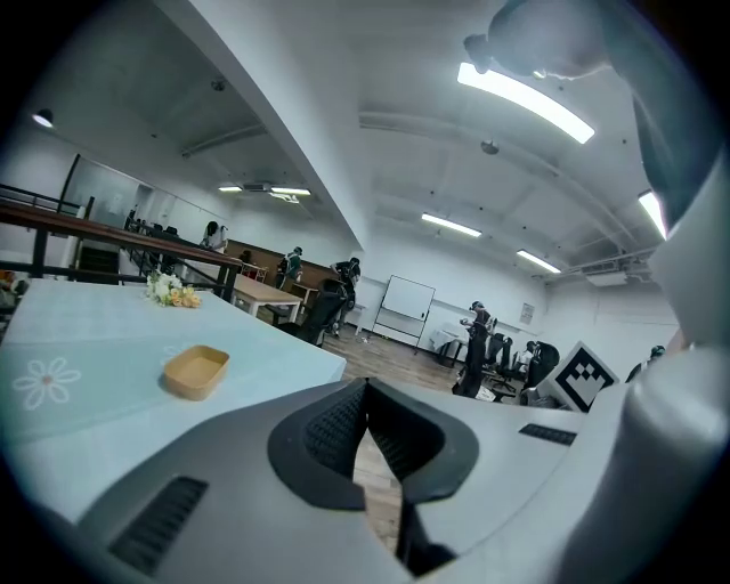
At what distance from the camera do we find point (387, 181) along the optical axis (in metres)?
3.21

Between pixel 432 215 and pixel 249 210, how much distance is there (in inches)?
235.76

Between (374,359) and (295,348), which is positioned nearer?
(295,348)

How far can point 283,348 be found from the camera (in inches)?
25.85

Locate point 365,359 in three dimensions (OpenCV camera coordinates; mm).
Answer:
(13, 1112, 2800)

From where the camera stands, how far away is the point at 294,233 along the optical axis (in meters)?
4.89

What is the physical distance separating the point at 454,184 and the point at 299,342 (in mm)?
3508

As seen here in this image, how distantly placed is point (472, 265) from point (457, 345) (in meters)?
2.21

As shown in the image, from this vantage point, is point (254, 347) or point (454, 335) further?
point (454, 335)

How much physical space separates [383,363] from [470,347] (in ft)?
5.51

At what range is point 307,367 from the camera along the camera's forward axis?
58.3cm

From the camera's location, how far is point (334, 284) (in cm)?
155.9

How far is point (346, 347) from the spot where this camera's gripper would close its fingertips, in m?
3.11

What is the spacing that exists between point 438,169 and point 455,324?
144.20 inches

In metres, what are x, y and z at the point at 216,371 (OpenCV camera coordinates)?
(-0.393, 0.205, 0.350)

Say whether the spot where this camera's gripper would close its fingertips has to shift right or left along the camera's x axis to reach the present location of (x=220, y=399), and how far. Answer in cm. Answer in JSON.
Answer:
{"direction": "left", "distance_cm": 32.6}

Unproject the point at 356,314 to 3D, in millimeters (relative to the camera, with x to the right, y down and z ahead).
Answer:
(-224, 542, 4590)

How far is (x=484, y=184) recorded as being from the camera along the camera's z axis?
7.584 feet

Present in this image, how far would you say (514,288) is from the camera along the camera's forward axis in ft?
13.34

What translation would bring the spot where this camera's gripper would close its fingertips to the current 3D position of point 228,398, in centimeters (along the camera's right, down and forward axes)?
(-31.6, 18.4, 18.5)

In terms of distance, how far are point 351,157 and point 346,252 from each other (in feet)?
8.79

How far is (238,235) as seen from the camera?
511.3 cm

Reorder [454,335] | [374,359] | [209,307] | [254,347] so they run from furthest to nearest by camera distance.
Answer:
[454,335] > [374,359] > [209,307] > [254,347]

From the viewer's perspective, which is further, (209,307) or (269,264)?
(269,264)

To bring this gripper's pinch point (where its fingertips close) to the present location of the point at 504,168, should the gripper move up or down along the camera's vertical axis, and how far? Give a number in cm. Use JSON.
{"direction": "up", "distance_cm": 191.9}

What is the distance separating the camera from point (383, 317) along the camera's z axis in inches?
177.84

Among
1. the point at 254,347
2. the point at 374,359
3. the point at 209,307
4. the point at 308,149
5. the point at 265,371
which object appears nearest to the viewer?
the point at 265,371
